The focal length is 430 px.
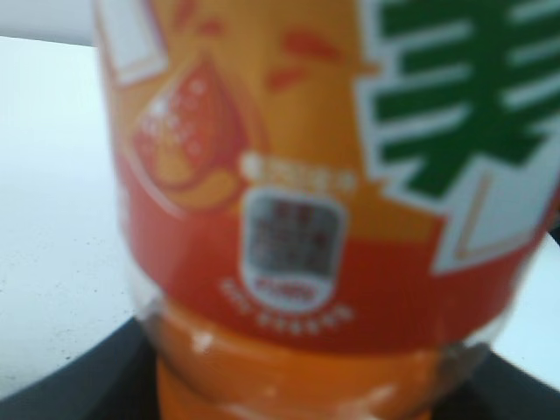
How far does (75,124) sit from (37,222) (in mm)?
96

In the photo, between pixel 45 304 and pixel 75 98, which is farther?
pixel 75 98

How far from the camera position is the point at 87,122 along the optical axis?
280 millimetres

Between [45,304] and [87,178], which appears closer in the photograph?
[45,304]

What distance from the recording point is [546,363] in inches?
7.51

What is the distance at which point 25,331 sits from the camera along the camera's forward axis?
6.14 inches

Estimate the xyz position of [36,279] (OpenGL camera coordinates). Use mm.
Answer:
(-99, -33, -175)

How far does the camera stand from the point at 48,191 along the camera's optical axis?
21.9 centimetres

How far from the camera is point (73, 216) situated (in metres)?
0.208

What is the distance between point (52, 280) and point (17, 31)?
1.030 ft

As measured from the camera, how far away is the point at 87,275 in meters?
0.182

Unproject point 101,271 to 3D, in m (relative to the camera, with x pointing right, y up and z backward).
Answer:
(-0.077, -0.031, -0.184)

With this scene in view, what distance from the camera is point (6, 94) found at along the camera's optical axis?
0.290m

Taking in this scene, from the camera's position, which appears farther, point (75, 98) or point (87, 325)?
point (75, 98)

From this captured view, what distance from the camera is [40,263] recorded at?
18.2 centimetres

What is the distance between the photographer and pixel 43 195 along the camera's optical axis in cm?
21.6

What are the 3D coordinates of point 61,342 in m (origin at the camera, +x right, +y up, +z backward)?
(-0.079, -0.052, -0.155)

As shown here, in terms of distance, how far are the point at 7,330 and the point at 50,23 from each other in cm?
32.1

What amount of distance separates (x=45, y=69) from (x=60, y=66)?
0.039 feet

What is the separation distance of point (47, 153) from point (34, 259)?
85 mm

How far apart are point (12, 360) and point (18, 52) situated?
0.280 metres
